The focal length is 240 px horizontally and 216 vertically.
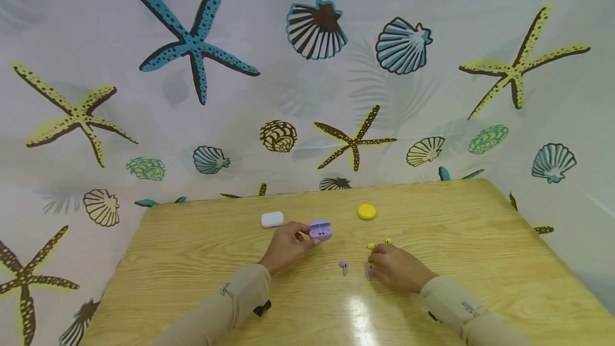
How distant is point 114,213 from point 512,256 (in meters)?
0.911

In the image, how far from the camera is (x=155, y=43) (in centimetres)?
38.1

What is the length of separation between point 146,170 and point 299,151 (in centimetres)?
38.8

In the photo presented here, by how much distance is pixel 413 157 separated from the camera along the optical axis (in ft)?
2.036

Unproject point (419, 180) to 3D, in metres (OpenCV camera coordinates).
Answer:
(0.329, 0.027, 0.700)

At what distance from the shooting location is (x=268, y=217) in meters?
0.621

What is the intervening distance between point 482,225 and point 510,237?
2.26 inches

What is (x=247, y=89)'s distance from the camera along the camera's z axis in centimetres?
43.3

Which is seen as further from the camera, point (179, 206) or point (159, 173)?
point (179, 206)

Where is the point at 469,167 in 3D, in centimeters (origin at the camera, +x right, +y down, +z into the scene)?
(45.6, -1.6, 67.2)

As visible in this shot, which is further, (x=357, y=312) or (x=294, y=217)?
(x=294, y=217)

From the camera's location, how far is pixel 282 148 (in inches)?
22.37

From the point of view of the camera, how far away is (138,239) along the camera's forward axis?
2.008 ft

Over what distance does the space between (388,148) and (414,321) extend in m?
0.401

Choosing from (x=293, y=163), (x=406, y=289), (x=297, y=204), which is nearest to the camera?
(x=406, y=289)

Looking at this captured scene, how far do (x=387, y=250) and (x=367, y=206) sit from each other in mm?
171

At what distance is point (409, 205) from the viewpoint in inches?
25.43

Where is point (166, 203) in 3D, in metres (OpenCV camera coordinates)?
(-0.401, 0.099, 0.694)

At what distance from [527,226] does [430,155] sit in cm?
29.7

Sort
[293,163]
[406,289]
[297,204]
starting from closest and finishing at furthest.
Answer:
[406,289] → [293,163] → [297,204]

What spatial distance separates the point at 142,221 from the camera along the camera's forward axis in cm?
66.0

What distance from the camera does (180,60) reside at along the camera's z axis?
1.298ft
